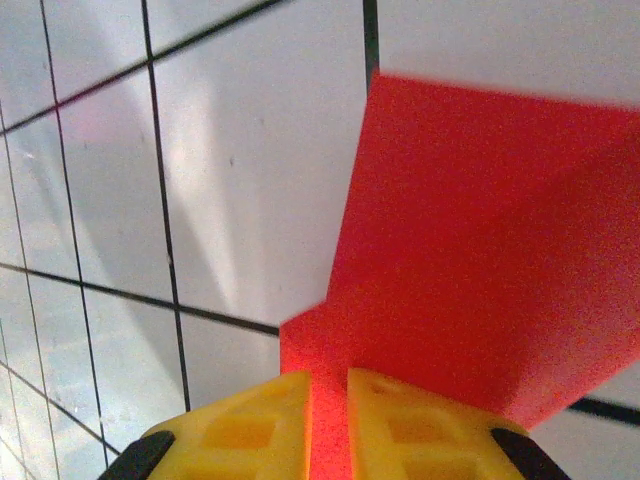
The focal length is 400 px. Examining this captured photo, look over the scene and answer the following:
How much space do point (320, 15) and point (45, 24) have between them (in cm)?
19.3

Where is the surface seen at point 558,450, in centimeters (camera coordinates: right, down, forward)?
(5.0, 4.3, 8.2)

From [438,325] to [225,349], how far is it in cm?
9.4

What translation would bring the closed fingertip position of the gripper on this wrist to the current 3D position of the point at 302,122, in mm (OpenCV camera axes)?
(-7, -69, 19)

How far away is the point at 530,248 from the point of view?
72mm

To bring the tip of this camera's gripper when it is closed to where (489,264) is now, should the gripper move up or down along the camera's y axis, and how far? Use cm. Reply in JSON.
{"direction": "up", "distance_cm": 3.0}

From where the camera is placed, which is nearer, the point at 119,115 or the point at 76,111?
the point at 119,115

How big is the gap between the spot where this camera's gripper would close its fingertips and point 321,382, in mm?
7

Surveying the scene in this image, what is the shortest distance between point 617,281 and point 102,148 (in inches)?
8.07

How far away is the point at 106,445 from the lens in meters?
0.241

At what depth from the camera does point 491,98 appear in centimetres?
7.6

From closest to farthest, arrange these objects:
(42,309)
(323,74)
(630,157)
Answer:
(630,157), (323,74), (42,309)

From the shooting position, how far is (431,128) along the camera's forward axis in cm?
8.2

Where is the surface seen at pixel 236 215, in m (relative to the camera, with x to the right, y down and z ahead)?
(-0.028, -0.010, 0.135)

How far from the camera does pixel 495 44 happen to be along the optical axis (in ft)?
0.259

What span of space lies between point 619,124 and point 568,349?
0.130 ft

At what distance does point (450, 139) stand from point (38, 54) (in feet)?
0.816

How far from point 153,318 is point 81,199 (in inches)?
3.35

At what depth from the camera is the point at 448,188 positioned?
8.0cm

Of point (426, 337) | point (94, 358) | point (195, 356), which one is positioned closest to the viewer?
point (426, 337)

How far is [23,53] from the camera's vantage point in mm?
235

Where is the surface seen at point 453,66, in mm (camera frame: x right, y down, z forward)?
(29, -38, 84)

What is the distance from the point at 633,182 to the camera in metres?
0.063

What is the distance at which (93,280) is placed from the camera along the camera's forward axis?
0.218 m

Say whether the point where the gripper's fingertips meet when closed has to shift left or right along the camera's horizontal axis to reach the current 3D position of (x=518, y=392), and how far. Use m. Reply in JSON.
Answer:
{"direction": "right", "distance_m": 0.037}

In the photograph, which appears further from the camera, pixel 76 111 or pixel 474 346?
pixel 76 111
